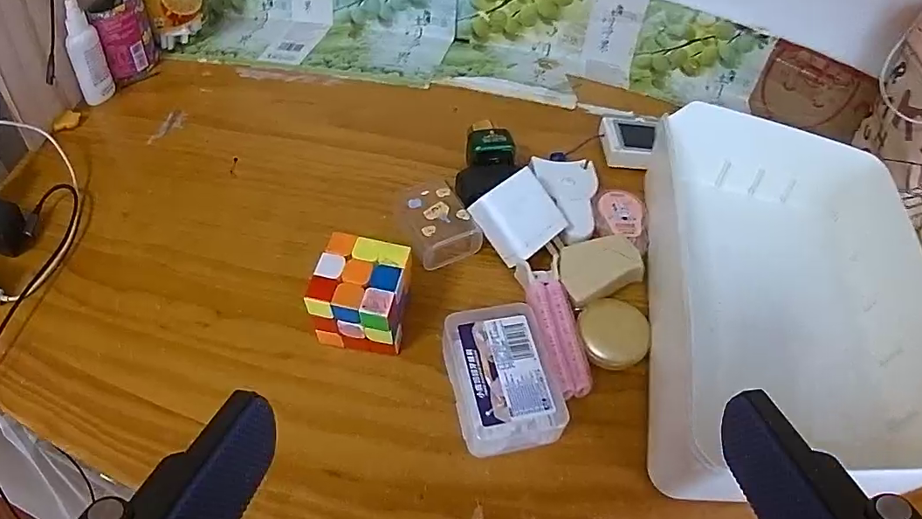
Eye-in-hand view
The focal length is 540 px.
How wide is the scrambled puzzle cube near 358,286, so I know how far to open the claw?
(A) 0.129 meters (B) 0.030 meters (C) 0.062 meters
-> C
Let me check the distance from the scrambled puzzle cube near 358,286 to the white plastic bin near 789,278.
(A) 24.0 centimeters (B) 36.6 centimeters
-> B
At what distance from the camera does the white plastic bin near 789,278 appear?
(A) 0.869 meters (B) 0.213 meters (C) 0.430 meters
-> C
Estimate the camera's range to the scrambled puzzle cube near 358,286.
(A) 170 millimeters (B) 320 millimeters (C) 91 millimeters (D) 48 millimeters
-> B
